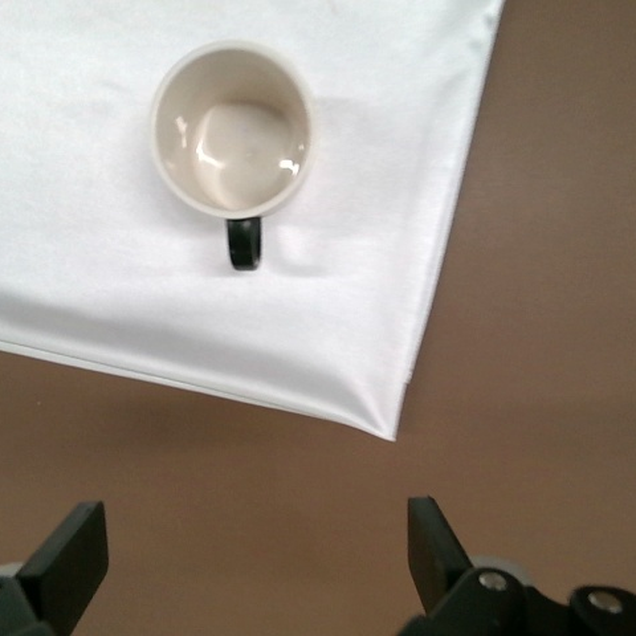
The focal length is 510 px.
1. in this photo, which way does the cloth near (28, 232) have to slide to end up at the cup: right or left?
right
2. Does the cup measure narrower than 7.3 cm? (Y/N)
N.
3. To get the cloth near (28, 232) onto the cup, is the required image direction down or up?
up
